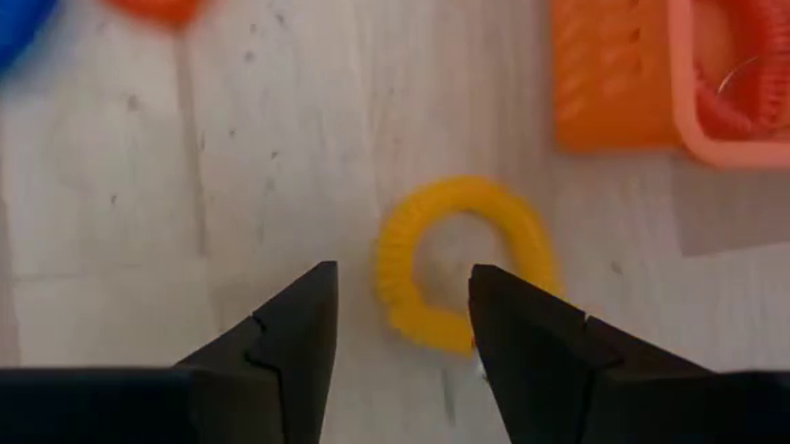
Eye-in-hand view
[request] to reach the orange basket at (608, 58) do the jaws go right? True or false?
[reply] True.
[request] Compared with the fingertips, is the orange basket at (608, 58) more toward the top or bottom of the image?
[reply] The orange basket at (608, 58) is nearer the top of the image than the fingertips.
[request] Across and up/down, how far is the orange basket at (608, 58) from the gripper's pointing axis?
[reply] It's 4.7 centimetres right and 5.1 centimetres up in the gripper's frame.
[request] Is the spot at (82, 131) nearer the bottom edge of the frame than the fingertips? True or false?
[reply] False.
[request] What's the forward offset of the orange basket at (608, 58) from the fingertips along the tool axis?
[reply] Estimated 1.0 centimetres.
